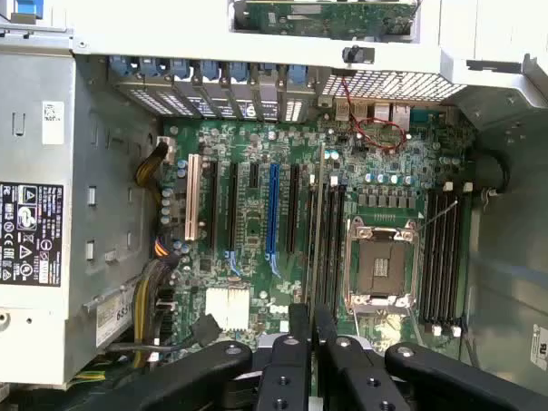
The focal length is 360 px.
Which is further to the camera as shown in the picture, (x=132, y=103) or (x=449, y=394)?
(x=132, y=103)

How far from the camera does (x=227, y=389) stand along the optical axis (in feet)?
0.312

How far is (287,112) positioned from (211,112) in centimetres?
7.4

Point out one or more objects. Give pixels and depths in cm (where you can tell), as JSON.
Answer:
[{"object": "CPU socket", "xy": [381, 267], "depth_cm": 36.7}, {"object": "ram", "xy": [316, 218]}]

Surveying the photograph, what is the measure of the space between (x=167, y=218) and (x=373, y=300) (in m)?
0.227

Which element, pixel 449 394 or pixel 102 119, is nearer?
pixel 449 394

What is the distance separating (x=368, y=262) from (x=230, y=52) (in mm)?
248

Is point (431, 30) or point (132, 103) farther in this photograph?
point (431, 30)

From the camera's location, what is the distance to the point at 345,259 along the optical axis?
0.367m

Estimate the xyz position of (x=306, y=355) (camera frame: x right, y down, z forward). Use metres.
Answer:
(0.009, 0.043, 0.101)

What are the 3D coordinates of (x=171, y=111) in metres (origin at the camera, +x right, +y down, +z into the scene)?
(-0.095, -0.088, 0.336)

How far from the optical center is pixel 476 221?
1.189ft

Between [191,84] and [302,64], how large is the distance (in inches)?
3.45

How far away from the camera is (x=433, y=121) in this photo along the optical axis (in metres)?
0.364

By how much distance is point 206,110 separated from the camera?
327 millimetres

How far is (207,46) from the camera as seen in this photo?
213 mm

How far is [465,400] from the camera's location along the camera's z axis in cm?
8.3

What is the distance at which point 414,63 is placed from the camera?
0.214 m
